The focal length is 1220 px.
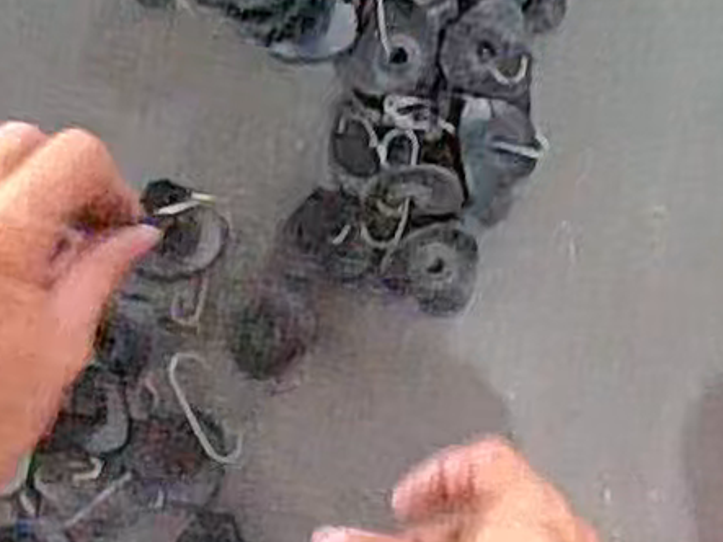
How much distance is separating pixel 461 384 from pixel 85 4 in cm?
19.6

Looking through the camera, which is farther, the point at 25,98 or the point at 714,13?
the point at 714,13

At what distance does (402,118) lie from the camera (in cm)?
45.0

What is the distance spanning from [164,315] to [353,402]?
0.076 metres

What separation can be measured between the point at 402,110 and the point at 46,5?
135mm

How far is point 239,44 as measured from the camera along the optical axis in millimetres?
444

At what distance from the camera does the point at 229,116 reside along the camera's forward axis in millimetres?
445

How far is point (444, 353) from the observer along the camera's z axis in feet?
1.494

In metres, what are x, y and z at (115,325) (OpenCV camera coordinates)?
(-0.089, 0.020, 0.436)

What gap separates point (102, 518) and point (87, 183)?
15.1 cm

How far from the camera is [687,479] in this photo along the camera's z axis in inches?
18.69

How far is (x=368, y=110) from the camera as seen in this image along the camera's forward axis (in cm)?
44.9

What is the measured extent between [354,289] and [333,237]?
0.068 feet

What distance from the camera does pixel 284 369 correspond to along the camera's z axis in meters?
0.447

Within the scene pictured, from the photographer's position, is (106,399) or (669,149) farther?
(669,149)

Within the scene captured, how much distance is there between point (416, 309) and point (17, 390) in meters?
0.177

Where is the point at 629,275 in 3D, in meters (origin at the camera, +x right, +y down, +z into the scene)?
(0.102, 0.002, 0.475)

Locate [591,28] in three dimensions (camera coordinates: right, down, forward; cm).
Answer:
(8.6, -9.1, 47.3)

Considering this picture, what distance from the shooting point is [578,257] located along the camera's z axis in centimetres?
47.0

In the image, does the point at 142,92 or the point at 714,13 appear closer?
the point at 142,92

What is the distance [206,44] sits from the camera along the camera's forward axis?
0.443 m
